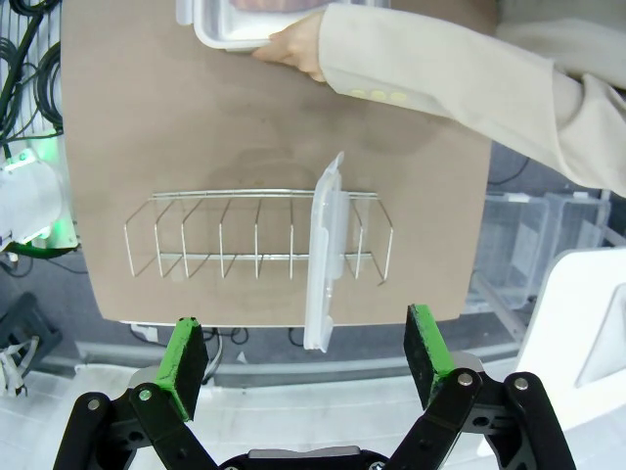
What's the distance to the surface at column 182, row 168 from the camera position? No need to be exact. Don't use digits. Forty-three centimetres.
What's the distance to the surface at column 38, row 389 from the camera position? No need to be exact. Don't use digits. One hundred fifty-one centimetres.
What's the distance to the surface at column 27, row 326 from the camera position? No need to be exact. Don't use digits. One hundred forty-nine centimetres.
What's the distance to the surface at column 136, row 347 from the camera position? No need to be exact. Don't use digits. One hundred sixty-one centimetres.
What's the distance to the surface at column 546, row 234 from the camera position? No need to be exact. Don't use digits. One hundred thirty-six centimetres.
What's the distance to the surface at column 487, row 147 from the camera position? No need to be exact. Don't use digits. Forty-four centimetres.
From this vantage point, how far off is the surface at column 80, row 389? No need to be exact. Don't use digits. One hundred fifty centimetres.
